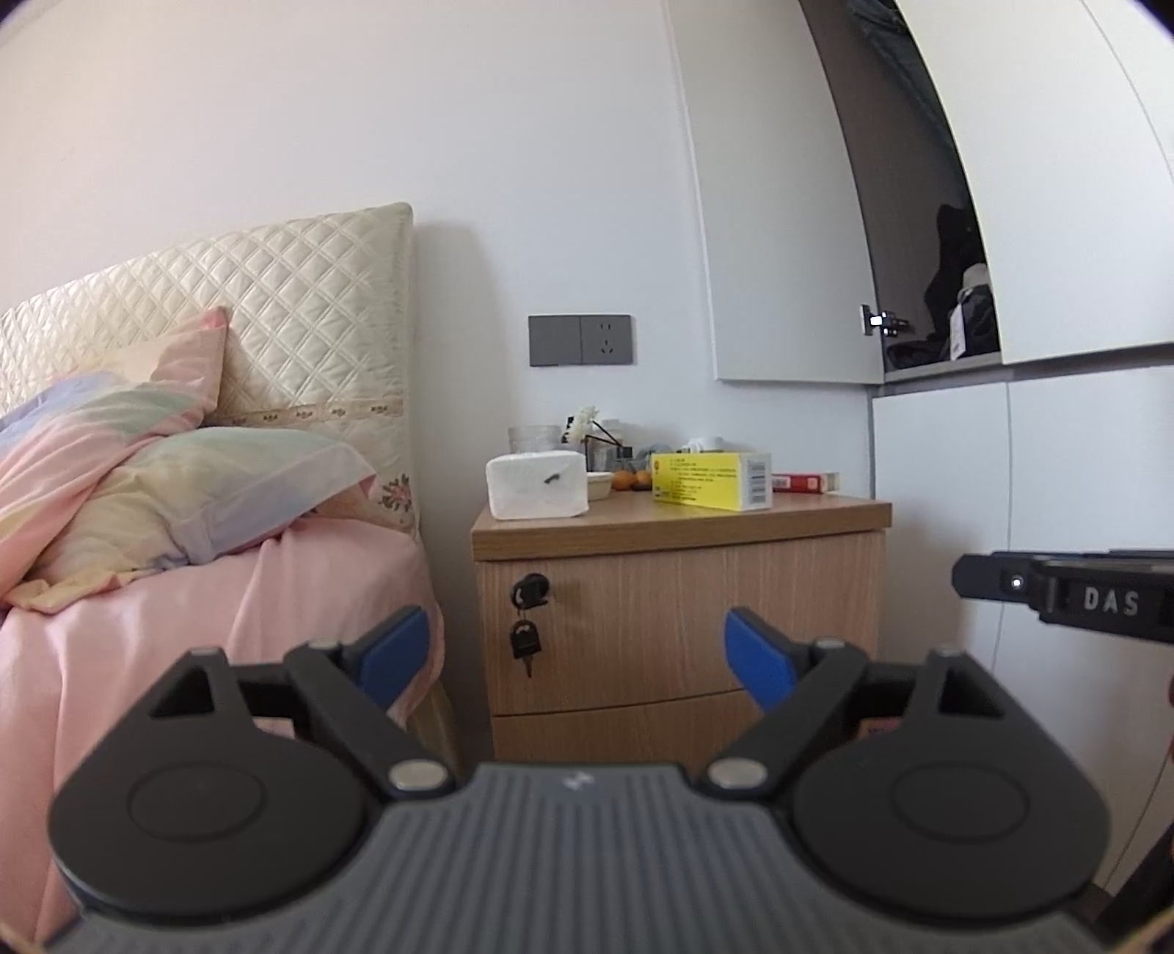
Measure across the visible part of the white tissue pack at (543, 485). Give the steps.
Physical span ≈ 8.9 cm
Edge pixels: (487, 489), (587, 482)
Apparent span = sqrt((587 - 487)^2 + (489 - 482)^2) = 100 px
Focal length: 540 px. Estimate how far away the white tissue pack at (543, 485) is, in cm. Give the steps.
Depth = focal length * physical span / apparent span = 540 * 8.9 / 100 = 48.1 cm
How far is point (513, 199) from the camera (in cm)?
84.8
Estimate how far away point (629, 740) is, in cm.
46.2
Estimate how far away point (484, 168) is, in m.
0.836
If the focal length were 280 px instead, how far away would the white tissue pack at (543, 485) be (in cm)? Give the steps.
Depth = focal length * physical span / apparent span = 280 * 8.9 / 100 = 24.9 cm
